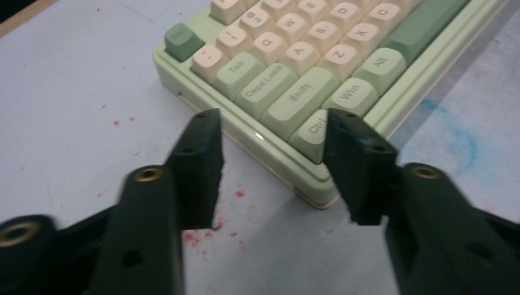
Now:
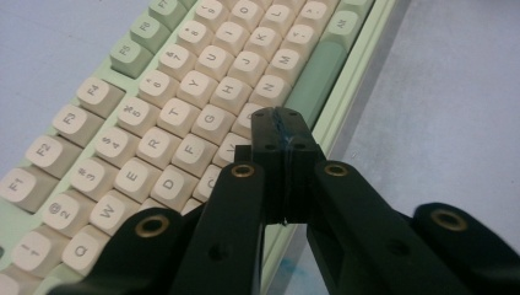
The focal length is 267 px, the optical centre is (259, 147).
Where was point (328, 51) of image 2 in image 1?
out of view
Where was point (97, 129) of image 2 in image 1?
out of view
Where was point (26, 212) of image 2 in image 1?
[222, 23]
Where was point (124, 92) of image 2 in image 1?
out of view
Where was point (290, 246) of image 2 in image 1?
[433, 91]
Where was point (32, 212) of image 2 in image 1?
[227, 23]
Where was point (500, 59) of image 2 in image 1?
out of view
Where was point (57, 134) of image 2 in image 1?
out of view
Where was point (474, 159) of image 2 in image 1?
out of view
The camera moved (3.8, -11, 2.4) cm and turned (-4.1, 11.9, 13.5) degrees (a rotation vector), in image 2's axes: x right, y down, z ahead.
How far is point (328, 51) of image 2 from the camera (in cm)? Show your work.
Same point in image 1: out of view, so can't triangulate
Estimated depth ≈ 14.2 cm
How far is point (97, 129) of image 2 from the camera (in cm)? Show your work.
Same point in image 1: out of view, so can't triangulate
Estimated depth ≈ 14.0 cm
